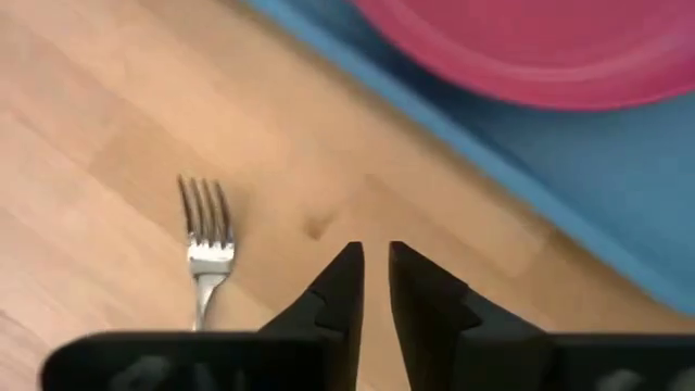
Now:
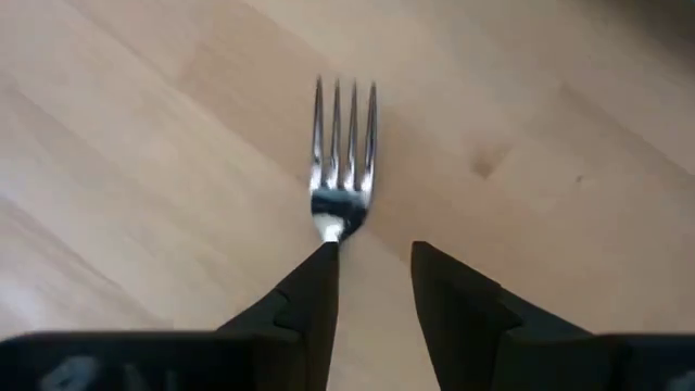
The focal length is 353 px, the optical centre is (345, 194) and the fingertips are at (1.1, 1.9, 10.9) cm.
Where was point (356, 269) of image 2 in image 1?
[226, 312]
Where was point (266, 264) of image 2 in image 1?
[158, 310]
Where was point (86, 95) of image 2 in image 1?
[15, 178]
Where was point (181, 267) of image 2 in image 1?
[88, 315]
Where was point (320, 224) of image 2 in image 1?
[197, 278]
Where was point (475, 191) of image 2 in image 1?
[310, 250]
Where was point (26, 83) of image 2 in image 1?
out of view
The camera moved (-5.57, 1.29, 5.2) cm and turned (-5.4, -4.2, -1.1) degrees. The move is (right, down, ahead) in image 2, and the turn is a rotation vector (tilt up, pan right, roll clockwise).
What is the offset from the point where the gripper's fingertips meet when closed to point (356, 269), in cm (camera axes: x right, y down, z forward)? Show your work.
Same point in image 1: (226, 312)
Lens distortion: small
Corrected for the turn = (226, 312) rotated by (5.4, 4.2, 1.1) degrees = (255, 272)
Disparity in x = 255 - 356 = -101 px
Pixels from centre = 255 - 345 = -90 px
Depth = (focal length × move right - pixels from centre × move ahead) / disparity = (353 × (-5.57) - (-90) × 5.2) / (-101) = (-1966.21 - (-468)) / (-101) = -1498.21 / (-101) = 14.8 cm
Right of the camera = (x - centre x) × depth / focal length = (356 - 345) × 14.8 / 353 = 0.5 cm
Down from the camera = (y - centre y) × depth / focal length = (269 - 194) × 14.8 / 353 = 3.1 cm
Offset = (right, down, depth) - fingertips = (0.5, 3.1, 14.8) - (1.1, 1.9, 10.9) = (-0.6, 1.2, 3.9) cm
Between the fingers? no
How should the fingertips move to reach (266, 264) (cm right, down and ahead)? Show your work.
Same point in image 1: (158, 310)
Lens distortion: small
Corrected for the turn = (158, 310) rotated by (5.4, 4.2, 1.1) degrees = (192, 268)
Disparity in x = 192 - 266 = -74 px
Pixels from centre = 192 - 345 = -153 px
Depth = (focal length × move right - pixels from centre × move ahead) / disparity = (353 × (-5.57) - (-153) × 5.2) / (-74) = (-1966.21 - (-795.6)) / (-74) = -1170.61 / (-74) = 15.8 cm
Right of the camera = (x - centre x) × depth / focal length = (266 - 345) × 15.8 / 353 = -3.5 cm
Down from the camera = (y - centre y) × depth / focal length = (264 - 194) × 15.8 / 353 = 3.1 cm
Offset = (right, down, depth) - fingertips = (-3.5, 3.1, 15.8) - (1.1, 1.9, 10.9) = (-4.6, 1.2, 4.9) cm
Between the fingers? no
